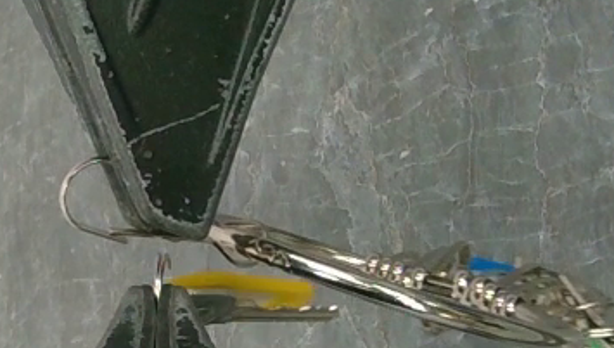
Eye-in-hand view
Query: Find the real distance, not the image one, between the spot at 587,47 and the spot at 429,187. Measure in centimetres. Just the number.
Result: 8.9
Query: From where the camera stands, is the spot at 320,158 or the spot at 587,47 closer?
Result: spot at 587,47
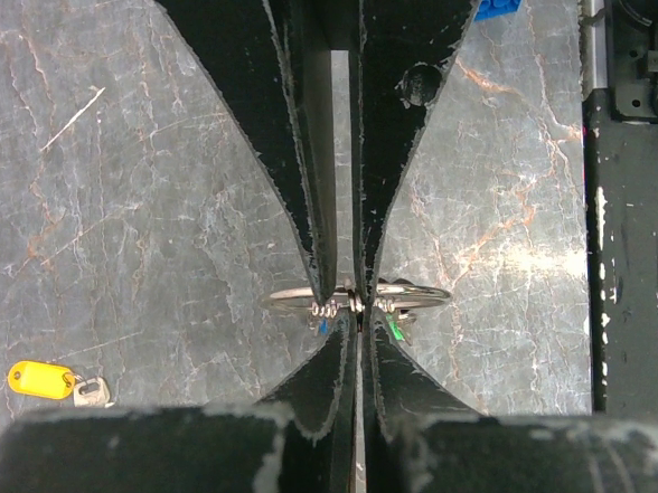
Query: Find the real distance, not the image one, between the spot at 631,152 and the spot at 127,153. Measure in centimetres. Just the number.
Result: 37.4
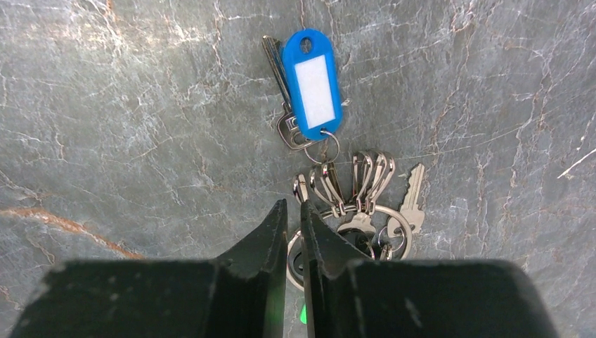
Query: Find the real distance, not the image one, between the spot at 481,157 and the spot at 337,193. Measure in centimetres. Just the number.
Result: 8.8
